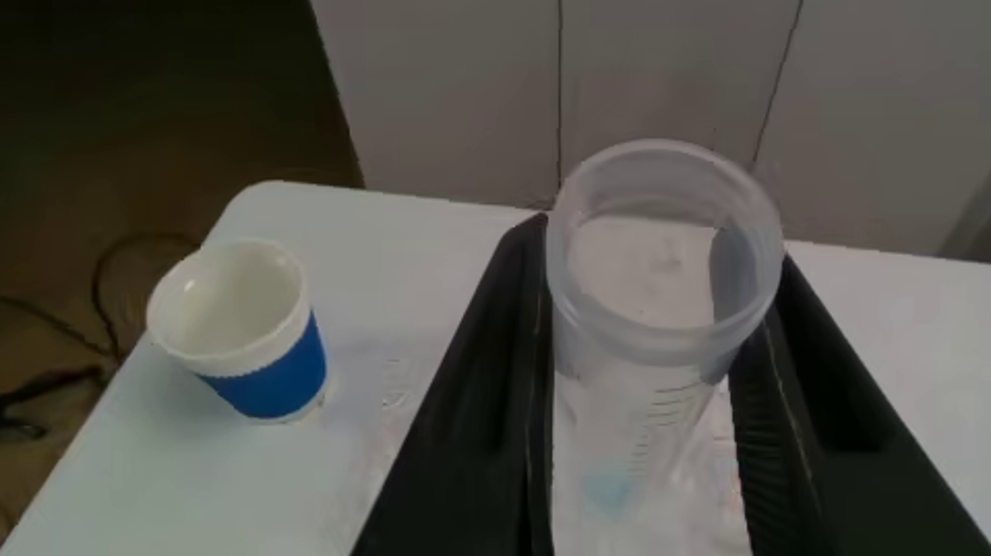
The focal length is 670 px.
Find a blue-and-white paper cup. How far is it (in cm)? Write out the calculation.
Pixel: (241, 327)
Opposite edges: (180, 263), (325, 383)
Size in the image = √((325 - 180)² + (383 - 263)²) = 188 px
True size ≈ 10.3 cm
Depth = focal length · true size / size in the image = 670 · 10.3 / 188 = 36.7 cm
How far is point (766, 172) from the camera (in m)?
1.29
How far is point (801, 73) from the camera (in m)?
1.09
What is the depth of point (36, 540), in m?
0.35
